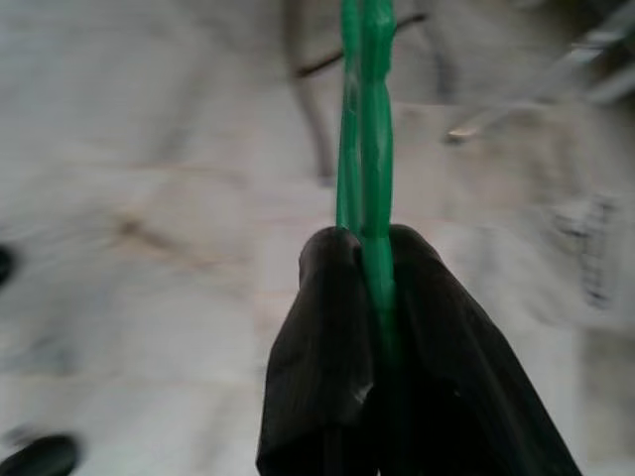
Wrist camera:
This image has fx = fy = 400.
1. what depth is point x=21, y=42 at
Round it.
80 cm
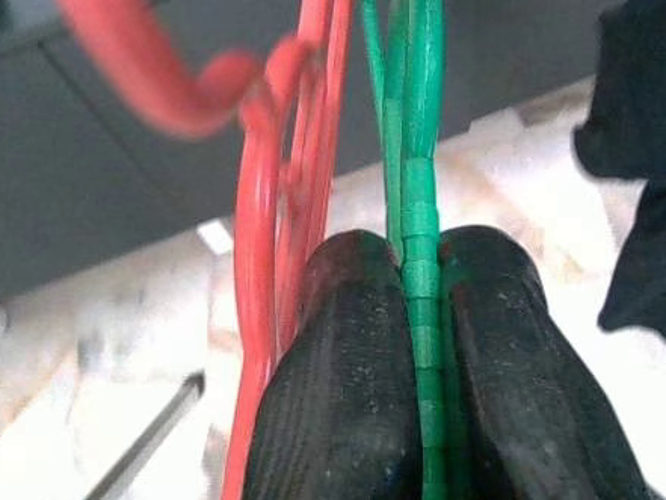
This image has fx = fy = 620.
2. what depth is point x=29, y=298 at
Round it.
104 cm
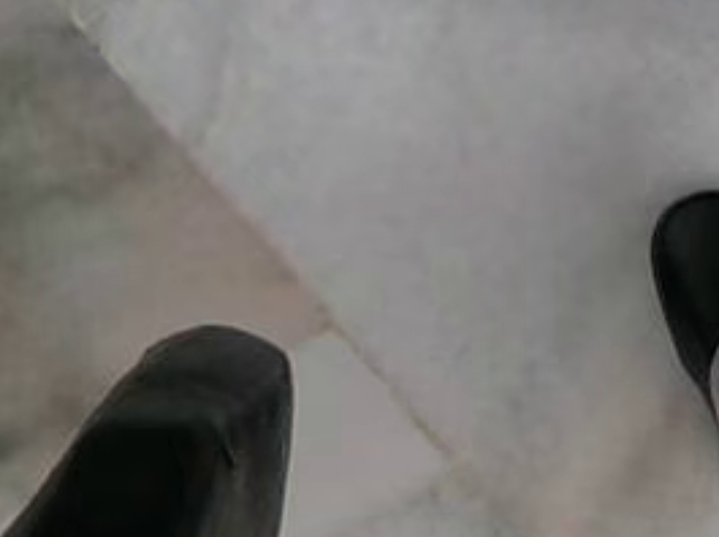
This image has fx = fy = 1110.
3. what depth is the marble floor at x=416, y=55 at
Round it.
62 cm
